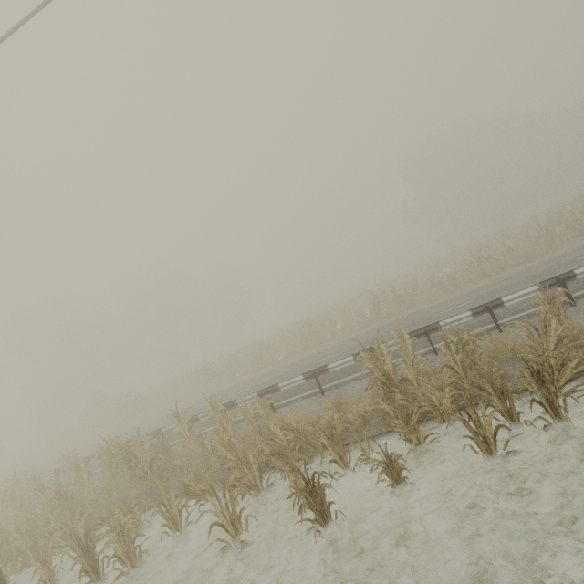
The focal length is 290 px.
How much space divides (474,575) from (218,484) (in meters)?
5.99

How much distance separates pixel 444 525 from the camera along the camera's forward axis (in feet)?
15.6

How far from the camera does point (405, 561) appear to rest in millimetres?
4469

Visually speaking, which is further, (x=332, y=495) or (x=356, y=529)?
(x=332, y=495)

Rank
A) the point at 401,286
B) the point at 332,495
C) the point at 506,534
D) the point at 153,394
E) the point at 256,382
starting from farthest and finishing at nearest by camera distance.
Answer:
the point at 401,286
the point at 153,394
the point at 256,382
the point at 332,495
the point at 506,534

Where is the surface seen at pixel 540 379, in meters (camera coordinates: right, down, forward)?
(4.37, 1.53, 5.14)

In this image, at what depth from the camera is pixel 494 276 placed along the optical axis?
17.1 m

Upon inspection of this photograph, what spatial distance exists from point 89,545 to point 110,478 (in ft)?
13.8

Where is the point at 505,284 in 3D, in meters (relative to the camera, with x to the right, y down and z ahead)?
(9.56, -0.35, 13.10)

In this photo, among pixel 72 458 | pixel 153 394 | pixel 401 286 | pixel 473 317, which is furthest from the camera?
pixel 401 286

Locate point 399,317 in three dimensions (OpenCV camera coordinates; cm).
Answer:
(624, 146, 1698)

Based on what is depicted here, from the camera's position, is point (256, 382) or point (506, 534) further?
point (256, 382)

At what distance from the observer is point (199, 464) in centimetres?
884

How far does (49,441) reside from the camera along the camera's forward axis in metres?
27.4

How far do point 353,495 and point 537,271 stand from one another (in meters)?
12.6

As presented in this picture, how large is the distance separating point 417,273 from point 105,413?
3498 centimetres

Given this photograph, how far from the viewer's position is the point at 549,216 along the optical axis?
84.2ft

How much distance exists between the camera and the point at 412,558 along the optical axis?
446cm

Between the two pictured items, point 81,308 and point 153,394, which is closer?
point 153,394
